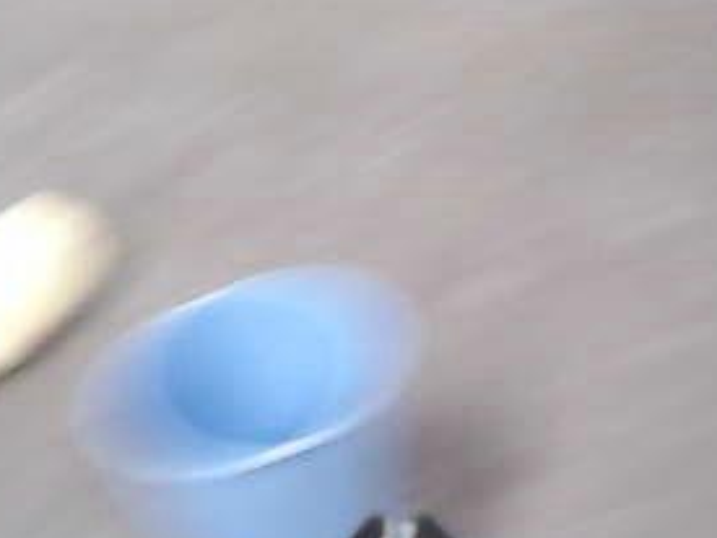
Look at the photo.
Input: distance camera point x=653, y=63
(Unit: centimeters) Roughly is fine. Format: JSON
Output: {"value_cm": 68}
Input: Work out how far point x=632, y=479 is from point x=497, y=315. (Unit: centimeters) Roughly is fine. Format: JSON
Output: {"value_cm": 11}
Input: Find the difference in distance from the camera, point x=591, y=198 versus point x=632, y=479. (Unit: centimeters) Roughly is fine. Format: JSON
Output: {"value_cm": 15}
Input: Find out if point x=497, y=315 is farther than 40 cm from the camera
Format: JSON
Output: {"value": true}
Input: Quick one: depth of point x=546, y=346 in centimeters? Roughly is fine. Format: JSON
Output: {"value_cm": 50}
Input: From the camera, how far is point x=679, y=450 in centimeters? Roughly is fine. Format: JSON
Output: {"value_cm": 44}
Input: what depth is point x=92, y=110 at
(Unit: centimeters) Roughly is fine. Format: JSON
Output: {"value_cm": 72}
